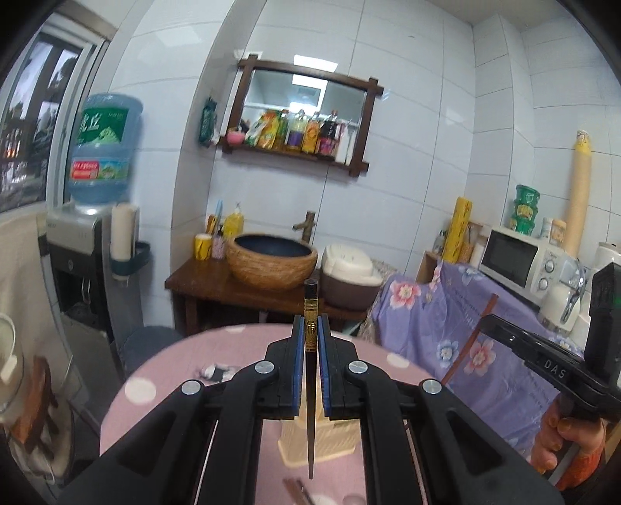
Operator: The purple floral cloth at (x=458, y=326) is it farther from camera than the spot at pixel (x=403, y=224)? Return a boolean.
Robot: False
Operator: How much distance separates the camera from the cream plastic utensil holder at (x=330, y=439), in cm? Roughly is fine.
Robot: About 27 cm.
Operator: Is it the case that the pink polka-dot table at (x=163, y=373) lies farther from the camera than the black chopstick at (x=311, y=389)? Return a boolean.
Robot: True
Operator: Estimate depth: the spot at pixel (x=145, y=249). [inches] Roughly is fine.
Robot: It's about 28 in away.
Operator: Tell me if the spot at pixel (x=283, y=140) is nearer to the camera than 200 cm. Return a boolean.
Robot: True
